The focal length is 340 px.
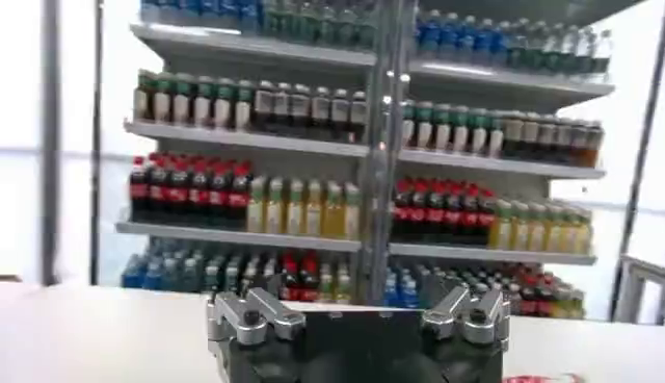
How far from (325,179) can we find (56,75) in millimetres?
1474

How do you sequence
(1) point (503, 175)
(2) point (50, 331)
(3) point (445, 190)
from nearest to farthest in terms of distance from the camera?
(2) point (50, 331) → (3) point (445, 190) → (1) point (503, 175)

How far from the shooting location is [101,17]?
1.082 m

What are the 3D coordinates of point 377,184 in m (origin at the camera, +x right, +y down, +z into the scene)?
(0.155, -0.040, 1.208)

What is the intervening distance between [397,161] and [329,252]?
1.665ft

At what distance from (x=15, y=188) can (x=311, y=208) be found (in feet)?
5.341

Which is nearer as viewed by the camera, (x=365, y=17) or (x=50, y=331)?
(x=50, y=331)

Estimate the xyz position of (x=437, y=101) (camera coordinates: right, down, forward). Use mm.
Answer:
(476, -430, 1559)

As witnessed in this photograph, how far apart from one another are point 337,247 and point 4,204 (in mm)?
1779

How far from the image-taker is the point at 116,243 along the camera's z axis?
1.681 meters

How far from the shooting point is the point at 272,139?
123.3cm

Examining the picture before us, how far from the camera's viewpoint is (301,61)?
1.333m

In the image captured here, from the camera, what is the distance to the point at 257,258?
4.623 feet

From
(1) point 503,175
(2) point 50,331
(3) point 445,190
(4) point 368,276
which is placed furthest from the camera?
(1) point 503,175

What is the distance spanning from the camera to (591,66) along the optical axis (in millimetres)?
1379

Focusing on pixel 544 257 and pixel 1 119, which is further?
pixel 1 119

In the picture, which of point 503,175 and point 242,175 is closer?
point 242,175

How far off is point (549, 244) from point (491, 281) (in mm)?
271

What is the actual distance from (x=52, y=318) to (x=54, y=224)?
5.620 feet

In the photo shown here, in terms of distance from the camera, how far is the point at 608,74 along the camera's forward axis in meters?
1.398

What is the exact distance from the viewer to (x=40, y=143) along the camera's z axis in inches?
68.72

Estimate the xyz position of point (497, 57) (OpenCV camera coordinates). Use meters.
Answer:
(0.660, -0.556, 1.373)

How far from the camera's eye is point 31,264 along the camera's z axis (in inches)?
70.44
